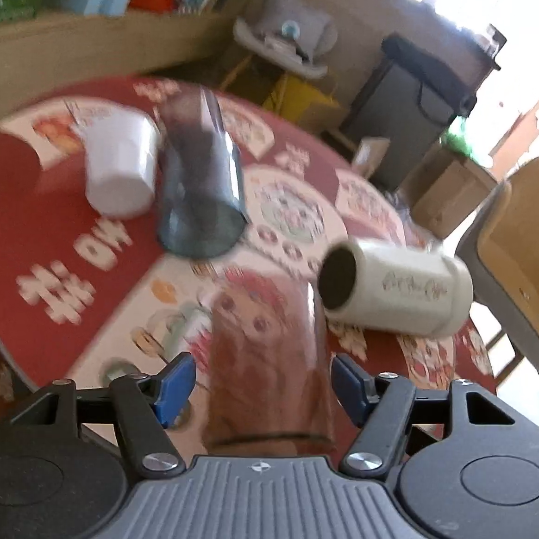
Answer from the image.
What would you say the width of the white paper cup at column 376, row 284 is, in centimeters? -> About 7.1 cm across.
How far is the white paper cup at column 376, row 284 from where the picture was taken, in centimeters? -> Estimated at 24.5 cm.
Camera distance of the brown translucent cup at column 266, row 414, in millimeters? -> About 126 mm from the camera.
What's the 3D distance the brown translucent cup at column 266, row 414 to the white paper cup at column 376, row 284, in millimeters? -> roughly 153 mm
